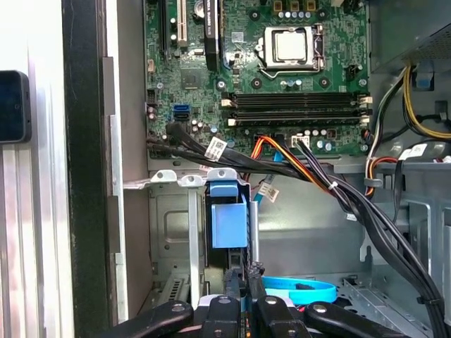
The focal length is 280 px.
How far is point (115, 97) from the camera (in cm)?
15.2
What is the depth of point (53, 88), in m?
0.32
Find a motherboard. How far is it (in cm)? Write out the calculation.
Pixel: (242, 70)
Edges: (147, 78), (367, 78)
Apparent size = 367 - 147 = 220 px
True size ≈ 24.3 cm
Depth = focal length × true size / apparent size = 280 × 24.3 / 220 = 30.9 cm
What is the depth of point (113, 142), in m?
0.15
